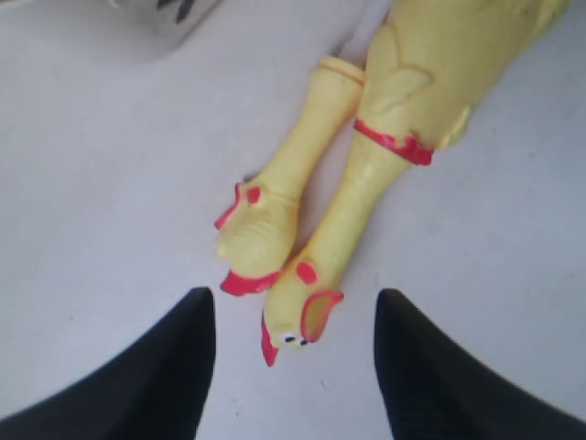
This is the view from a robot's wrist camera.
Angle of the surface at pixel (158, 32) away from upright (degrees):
5
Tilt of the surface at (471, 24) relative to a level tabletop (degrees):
24
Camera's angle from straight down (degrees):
5
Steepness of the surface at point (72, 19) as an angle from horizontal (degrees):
3
